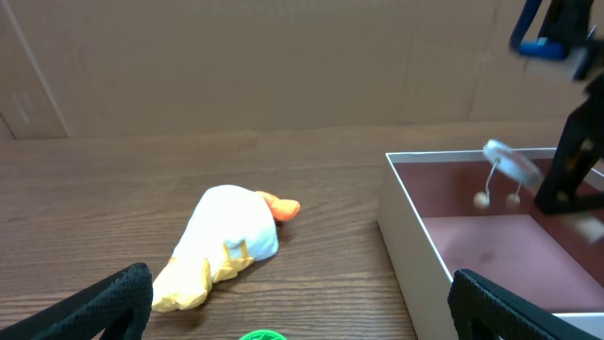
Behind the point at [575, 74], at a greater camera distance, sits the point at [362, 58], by 35.5 cm.
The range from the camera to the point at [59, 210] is 40.4 cm.
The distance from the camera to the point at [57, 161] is 52.1 cm.
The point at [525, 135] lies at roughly 56.8 cm from the camera.
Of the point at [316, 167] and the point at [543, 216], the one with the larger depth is the point at [316, 167].
